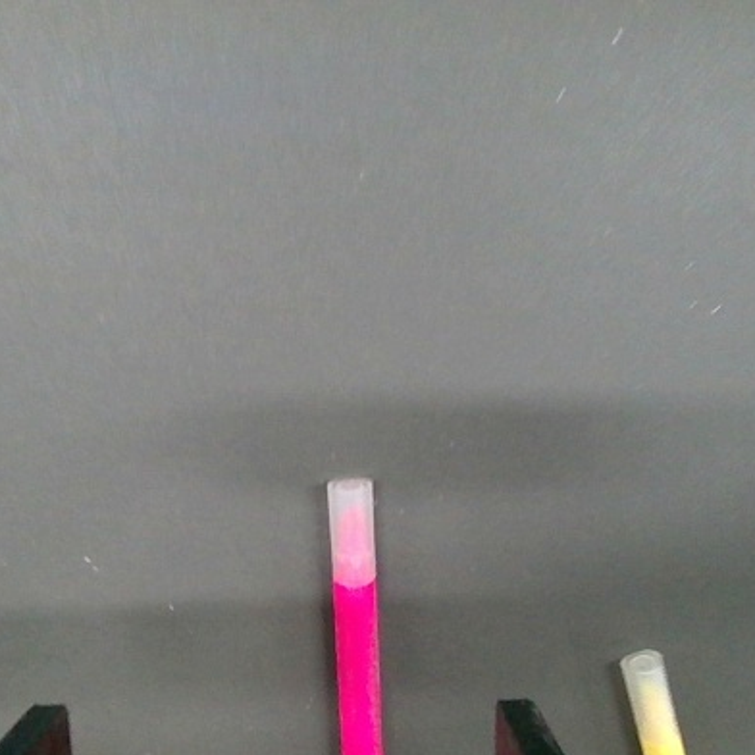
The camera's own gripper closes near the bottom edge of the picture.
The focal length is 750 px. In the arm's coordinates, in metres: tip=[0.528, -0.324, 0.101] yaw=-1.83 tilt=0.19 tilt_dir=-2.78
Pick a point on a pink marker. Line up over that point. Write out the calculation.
Pink marker: at (351, 495)
Where the gripper would land: (271, 571)
Gap right in the picture ~ 0.029 m
Gap up in the picture ~ 0.028 m
Picture right, in the arm's axes = (cos(yaw), sin(yaw)) = (cos(-1.83), sin(-1.83)) = (-0.256, -0.967)
Picture up, in the arm's axes = (-sin(yaw), cos(yaw)) = (0.967, -0.256)
Move = gap right * picture right + gap up * picture up = 0.029 * (-0.256, -0.967) + 0.028 * (0.967, -0.256) = (0.020, -0.035) m
New position = tip + move = (0.528, -0.324) + (0.020, -0.035) = (0.548, -0.359) m
Length of the move = sqrt(0.020**2 + (-0.035)**2) = 0.040 m
Lined up before the move (within 0.02 m)? 0.040 >= 0.02, so no
